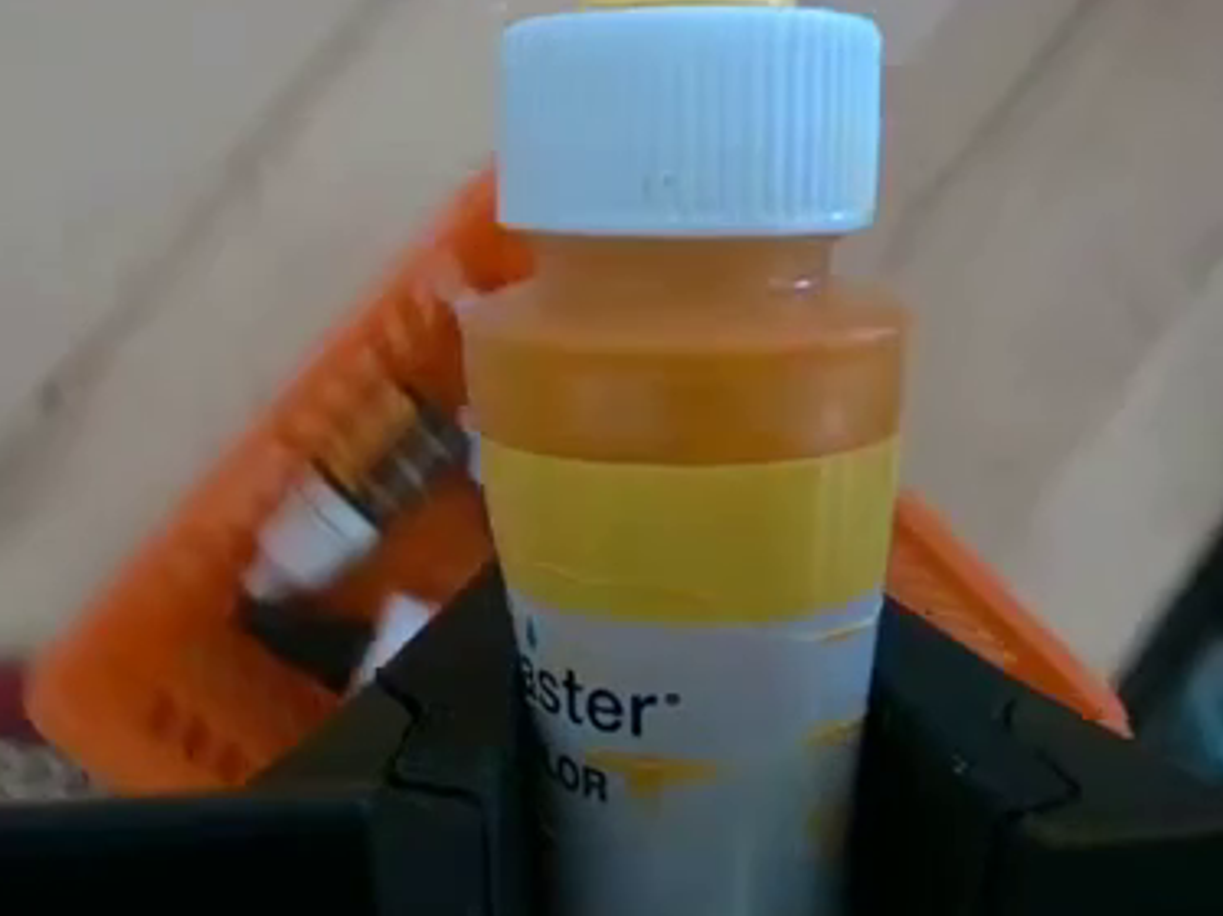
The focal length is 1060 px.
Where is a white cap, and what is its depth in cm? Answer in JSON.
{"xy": [685, 109], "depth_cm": 6.5}
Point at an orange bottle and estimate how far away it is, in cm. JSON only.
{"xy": [685, 361], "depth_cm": 6.4}
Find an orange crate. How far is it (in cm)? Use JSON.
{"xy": [171, 704], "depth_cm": 16.5}
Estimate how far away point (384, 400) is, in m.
0.199
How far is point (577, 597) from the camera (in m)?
0.070
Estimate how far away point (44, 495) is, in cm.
19.9
